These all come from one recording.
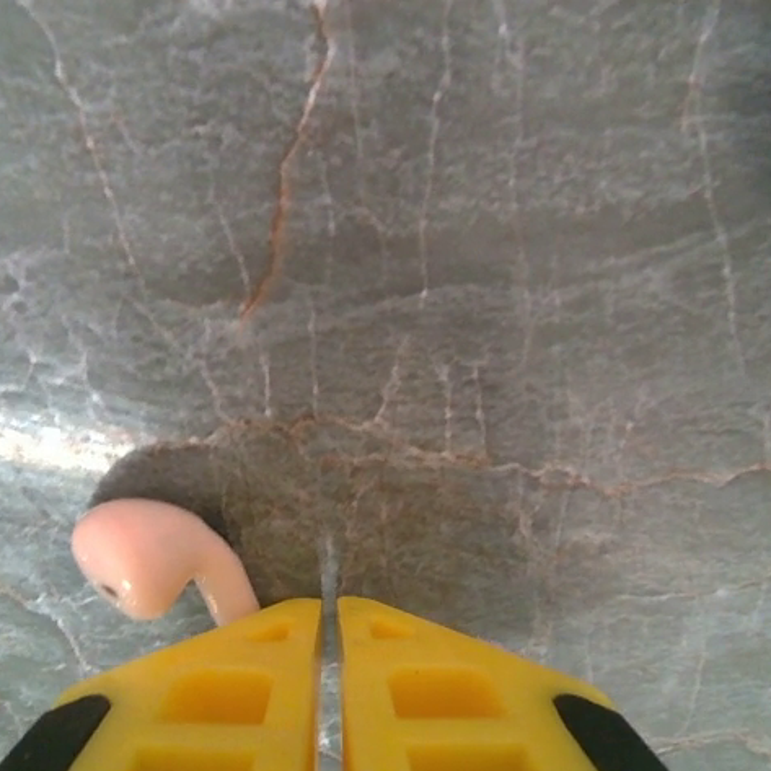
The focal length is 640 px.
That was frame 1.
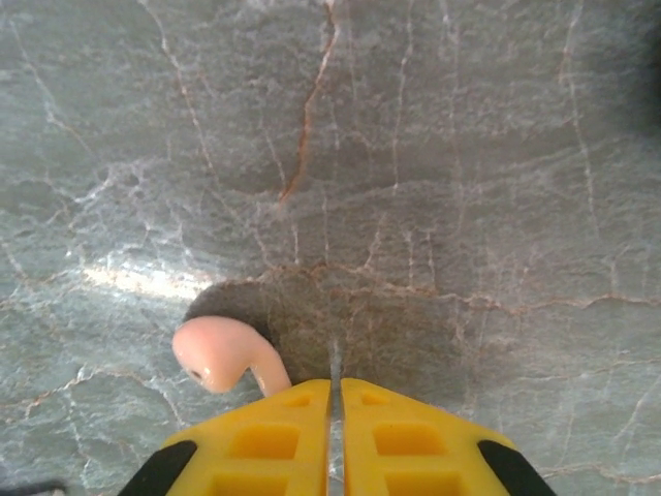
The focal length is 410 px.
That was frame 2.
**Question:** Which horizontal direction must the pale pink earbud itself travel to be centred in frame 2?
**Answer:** right

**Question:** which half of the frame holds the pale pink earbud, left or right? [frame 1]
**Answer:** left

